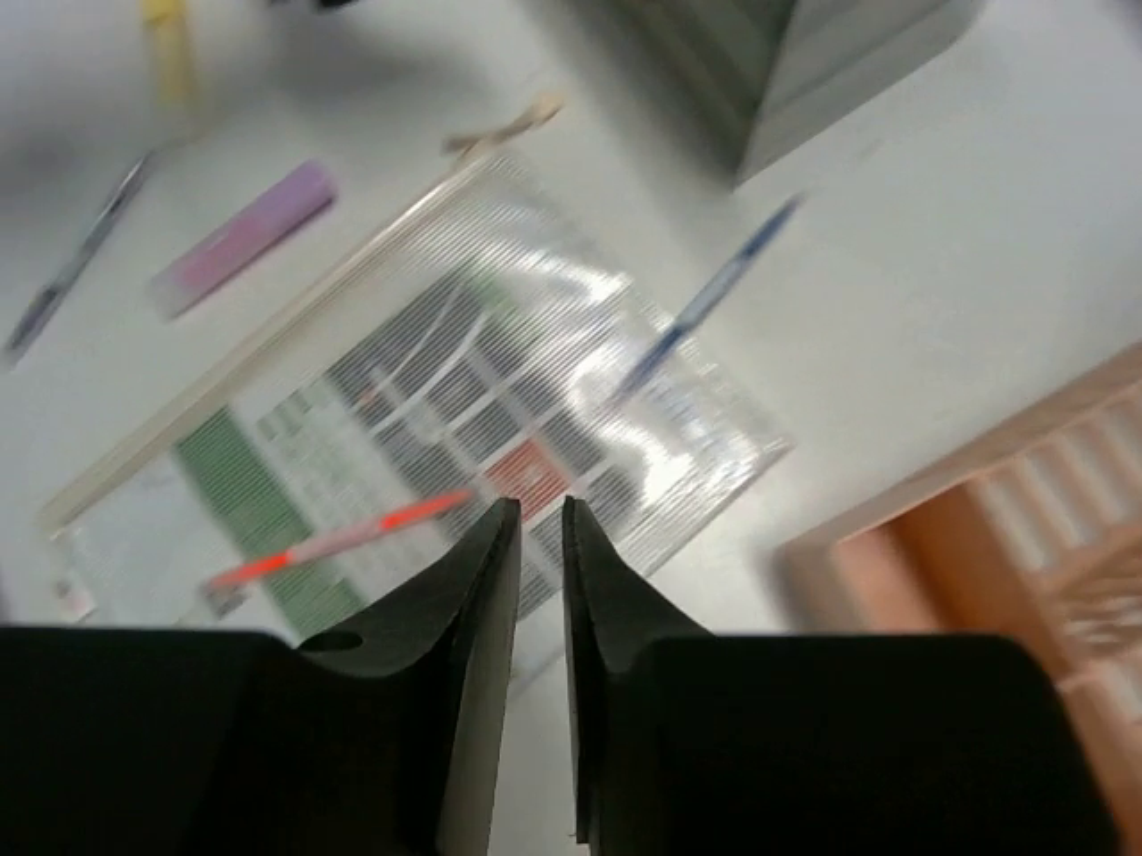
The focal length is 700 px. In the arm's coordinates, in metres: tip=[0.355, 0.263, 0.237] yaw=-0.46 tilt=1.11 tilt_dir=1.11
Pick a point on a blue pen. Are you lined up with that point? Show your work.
Blue pen: pixel (719, 286)
Spot straight below the gripper: (561, 561)
Offset right in the image: about 0.084 m
Offset up in the image: about 0.144 m
Image right, in the arm's axes = (cos(yaw), sin(yaw)) = (cos(-0.46), sin(-0.46)) = (0.896, -0.444)
Image up, in the arm's axes = (-sin(yaw), cos(yaw)) = (0.444, 0.896)
Move = offset right * image right + offset up * image up = 0.084 * (0.896, -0.444) + 0.144 * (0.444, 0.896) = (0.139, 0.092) m
New position = tip + move = (0.355, 0.263) + (0.139, 0.092) = (0.494, 0.355) m
Distance to move = sqrt(0.139^2 + 0.092^2) = 0.167 m
Lined up (within 0.02 m)? 0.167 >= 0.02, so no
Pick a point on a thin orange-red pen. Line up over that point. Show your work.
Thin orange-red pen: pixel (334, 543)
Spot straight below the gripper: (561, 561)
Offset right in the image: about -0.117 m
Offset up in the image: about 0.008 m
Image right, in the arm's axes = (cos(yaw), sin(yaw)) = (cos(-0.46), sin(-0.46)) = (0.896, -0.444)
Image up, in the arm's axes = (-sin(yaw), cos(yaw)) = (0.444, 0.896)
Move = offset right * image right + offset up * image up = -0.117 * (0.896, -0.444) + 0.008 * (0.444, 0.896) = (-0.101, 0.059) m
New position = tip + move = (0.355, 0.263) + (-0.101, 0.059) = (0.254, 0.322) m
Distance to move = sqrt((-0.101)^2 + 0.059^2) = 0.117 m
Already lined up (within 0.02 m)? 0.117 >= 0.02, so no
